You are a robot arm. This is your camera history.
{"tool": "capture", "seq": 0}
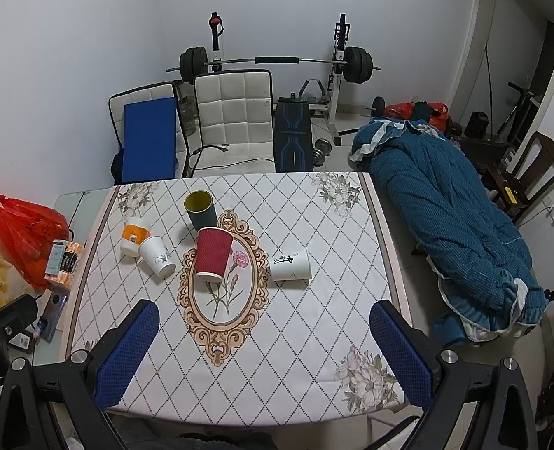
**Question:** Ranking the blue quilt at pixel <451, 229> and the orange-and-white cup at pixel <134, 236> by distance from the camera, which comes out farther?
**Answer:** the blue quilt

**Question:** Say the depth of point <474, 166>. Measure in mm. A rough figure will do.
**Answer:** approximately 1949 mm

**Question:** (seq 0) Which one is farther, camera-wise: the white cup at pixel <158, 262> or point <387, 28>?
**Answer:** point <387, 28>

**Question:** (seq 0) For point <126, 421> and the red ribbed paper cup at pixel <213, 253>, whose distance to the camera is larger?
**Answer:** point <126, 421>

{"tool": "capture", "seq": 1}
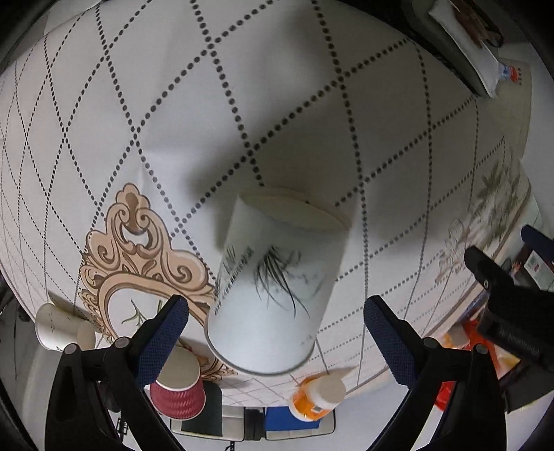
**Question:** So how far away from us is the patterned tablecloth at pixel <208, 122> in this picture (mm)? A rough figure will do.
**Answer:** approximately 98 mm

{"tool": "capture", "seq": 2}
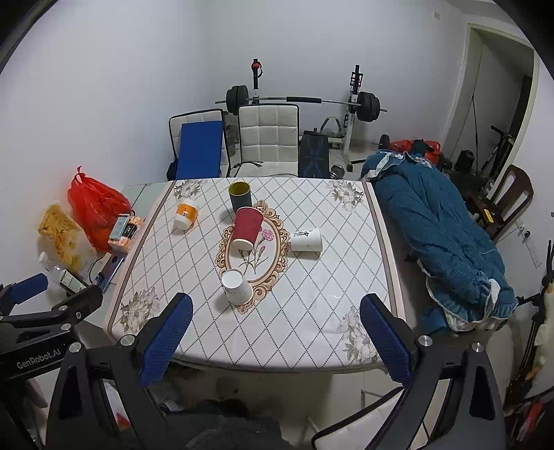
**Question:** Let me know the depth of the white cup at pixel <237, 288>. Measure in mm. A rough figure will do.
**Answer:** approximately 493 mm

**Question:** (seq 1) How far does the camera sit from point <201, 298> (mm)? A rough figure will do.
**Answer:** approximately 171 mm

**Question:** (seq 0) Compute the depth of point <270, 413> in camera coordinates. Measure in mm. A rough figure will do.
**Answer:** approximately 398 mm

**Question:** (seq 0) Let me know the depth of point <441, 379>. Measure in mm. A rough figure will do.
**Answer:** approximately 59 mm

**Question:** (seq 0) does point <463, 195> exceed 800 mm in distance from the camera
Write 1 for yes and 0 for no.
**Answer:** 1

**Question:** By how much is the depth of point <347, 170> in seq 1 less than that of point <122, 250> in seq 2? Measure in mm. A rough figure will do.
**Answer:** 518 mm

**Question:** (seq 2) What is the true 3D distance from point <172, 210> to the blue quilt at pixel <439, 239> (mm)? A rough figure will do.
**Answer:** approximately 1439 mm

